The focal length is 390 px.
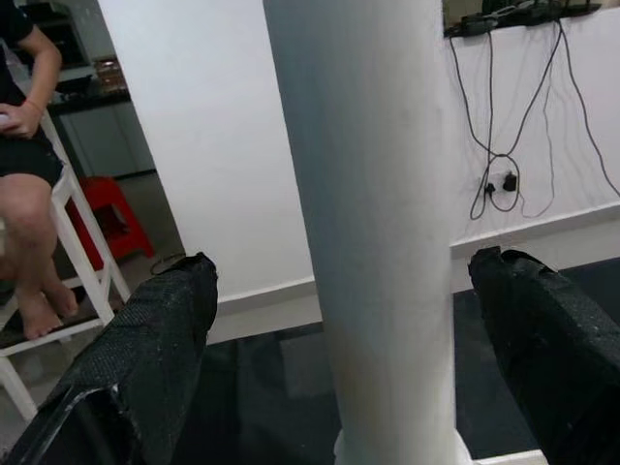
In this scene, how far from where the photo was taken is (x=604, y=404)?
61 mm

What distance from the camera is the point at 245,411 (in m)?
0.252

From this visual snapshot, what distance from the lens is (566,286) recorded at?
0.255 ft

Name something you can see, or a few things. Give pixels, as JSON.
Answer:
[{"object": "seated person", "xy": [24, 146]}]

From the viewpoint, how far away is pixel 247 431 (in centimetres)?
23.8

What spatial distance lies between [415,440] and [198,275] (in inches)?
3.02

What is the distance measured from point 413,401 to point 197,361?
0.188ft

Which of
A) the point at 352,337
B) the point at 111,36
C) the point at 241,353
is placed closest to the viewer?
the point at 352,337

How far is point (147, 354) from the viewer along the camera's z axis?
0.065 metres

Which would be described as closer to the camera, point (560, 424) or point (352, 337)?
point (560, 424)

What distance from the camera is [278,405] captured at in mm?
253

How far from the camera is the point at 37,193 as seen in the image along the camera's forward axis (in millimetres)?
1036

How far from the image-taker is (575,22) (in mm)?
1194

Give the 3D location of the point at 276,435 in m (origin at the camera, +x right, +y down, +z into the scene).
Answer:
(-0.020, 0.127, 0.233)

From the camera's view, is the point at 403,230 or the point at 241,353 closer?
the point at 403,230

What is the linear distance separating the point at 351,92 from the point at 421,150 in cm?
2.2

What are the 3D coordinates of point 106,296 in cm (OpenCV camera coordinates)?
(-65.6, 23.2, 124.2)

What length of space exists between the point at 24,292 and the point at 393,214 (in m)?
1.368
